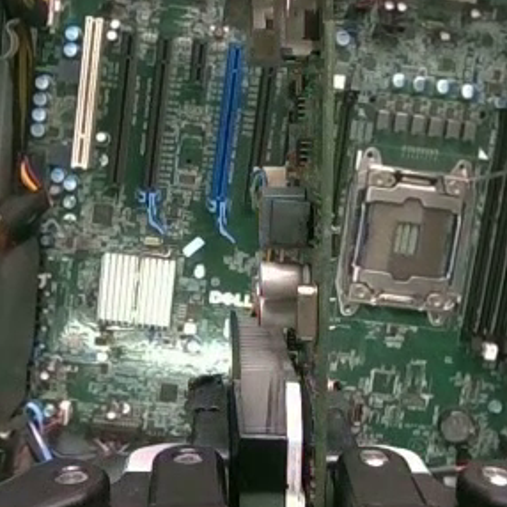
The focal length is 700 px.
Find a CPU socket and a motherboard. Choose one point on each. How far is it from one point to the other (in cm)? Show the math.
CPU socket: at (406, 233), depth ≈ 41.9 cm
Motherboard: at (174, 139), depth ≈ 41.2 cm
Gap across the image ≈ 15.0 cm
Depth gap = 41.9 - 41.2 = 0.7 cm
Distance = √(gap across the image² + depth gap²) = √(15.0² + 0.7²) = 15.0 cm
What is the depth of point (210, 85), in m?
0.41
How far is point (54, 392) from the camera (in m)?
0.43
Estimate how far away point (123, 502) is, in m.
0.11
